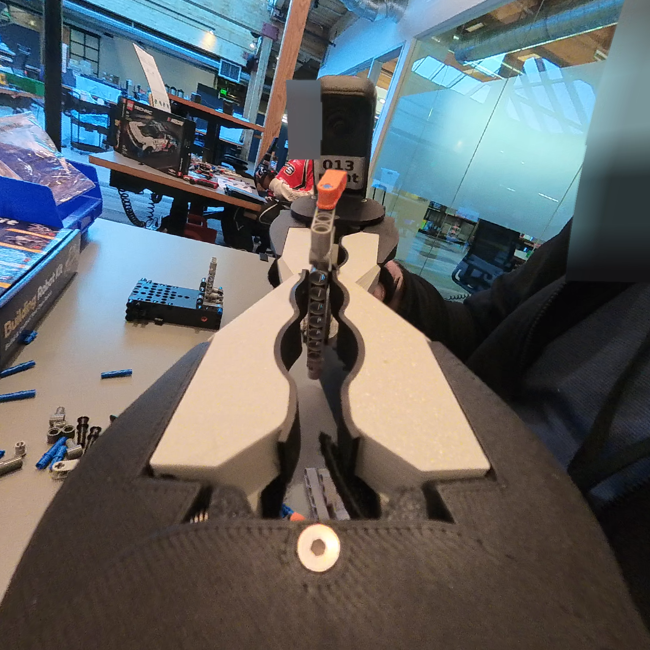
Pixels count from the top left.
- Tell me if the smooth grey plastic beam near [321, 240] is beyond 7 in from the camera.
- no
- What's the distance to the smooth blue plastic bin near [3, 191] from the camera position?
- Around 14.9 in.
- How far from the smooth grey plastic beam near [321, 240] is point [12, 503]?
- Straight line: 9.2 in.
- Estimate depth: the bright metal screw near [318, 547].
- The depth is 2.1 in.
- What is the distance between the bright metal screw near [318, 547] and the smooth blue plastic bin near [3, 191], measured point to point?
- About 20.7 in, straight-line.
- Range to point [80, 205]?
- Approximately 22.0 in.
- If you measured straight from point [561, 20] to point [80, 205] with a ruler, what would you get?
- Straight line: 153.4 in.
